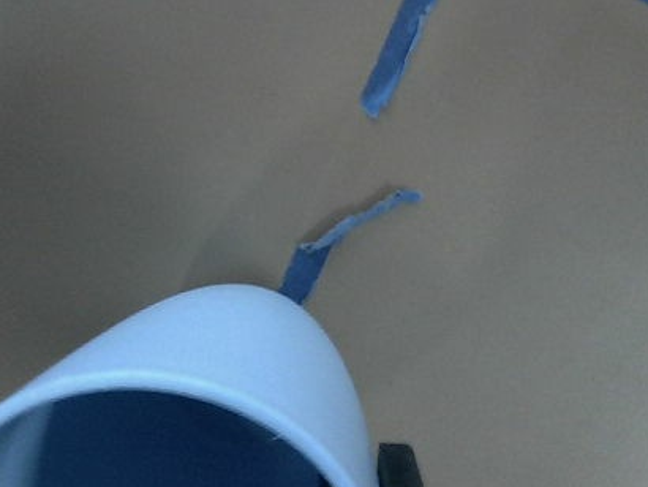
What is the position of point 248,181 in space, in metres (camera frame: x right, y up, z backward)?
(-0.022, 0.018, -0.212)

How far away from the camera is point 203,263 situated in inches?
8.56

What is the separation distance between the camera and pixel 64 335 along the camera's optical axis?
0.219 meters

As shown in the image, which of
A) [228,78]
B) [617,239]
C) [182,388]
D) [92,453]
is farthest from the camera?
[617,239]

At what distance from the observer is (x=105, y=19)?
195 millimetres

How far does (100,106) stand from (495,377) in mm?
148

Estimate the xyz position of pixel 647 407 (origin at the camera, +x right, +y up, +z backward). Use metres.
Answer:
(0.108, -0.055, -0.248)

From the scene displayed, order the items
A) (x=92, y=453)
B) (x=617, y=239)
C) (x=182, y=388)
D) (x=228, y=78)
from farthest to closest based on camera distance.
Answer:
(x=617, y=239) > (x=228, y=78) > (x=92, y=453) > (x=182, y=388)

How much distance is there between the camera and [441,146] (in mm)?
215

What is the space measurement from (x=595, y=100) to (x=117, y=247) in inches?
5.79

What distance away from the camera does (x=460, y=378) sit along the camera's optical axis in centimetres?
23.7

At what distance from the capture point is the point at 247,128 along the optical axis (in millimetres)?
208

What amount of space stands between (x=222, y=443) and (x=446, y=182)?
3.98 inches

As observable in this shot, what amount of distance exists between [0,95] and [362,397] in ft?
0.459

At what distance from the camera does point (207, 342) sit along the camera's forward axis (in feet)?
0.474

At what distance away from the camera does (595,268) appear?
231 mm

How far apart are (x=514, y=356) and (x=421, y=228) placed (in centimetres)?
5.4

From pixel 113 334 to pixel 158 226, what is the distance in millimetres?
55

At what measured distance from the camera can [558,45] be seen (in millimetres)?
211

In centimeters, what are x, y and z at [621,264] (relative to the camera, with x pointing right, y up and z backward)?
(9.4, -0.7, -23.2)

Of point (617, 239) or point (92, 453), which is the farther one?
point (617, 239)

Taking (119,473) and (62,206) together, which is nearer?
(119,473)

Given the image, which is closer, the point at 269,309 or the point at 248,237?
the point at 269,309
